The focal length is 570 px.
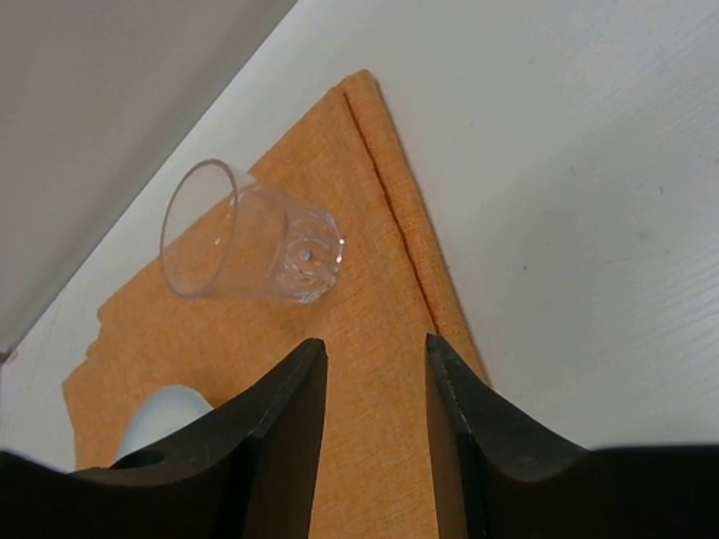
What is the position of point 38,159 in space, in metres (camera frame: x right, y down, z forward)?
(-0.326, -0.112, 0.596)

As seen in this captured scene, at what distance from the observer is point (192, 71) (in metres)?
0.550

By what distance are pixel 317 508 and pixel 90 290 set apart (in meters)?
0.459

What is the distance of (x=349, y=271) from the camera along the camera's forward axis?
0.365m

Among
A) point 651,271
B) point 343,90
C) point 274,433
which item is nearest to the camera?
point 274,433

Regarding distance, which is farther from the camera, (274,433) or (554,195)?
(554,195)

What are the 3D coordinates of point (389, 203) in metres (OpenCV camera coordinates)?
(0.019, -0.040, 0.348)

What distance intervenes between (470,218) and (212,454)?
0.259 meters

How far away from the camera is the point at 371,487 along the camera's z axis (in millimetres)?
318

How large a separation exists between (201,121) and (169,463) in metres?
0.535

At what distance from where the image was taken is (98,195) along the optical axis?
66.0 centimetres

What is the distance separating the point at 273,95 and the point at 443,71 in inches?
7.09

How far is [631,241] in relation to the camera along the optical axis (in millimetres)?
251

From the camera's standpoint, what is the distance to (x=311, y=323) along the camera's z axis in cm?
38.5

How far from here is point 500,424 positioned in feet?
0.283

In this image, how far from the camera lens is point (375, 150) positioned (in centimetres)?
36.3

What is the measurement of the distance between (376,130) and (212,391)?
0.239 metres

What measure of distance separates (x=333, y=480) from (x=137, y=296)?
0.315 m

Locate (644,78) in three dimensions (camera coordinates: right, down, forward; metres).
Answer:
(0.135, -0.091, 0.261)

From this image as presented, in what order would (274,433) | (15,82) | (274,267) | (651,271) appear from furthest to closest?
(15,82)
(274,267)
(651,271)
(274,433)

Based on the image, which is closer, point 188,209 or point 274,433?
point 274,433

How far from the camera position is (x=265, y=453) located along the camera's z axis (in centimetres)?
8.1

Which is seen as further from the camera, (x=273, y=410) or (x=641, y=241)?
(x=641, y=241)
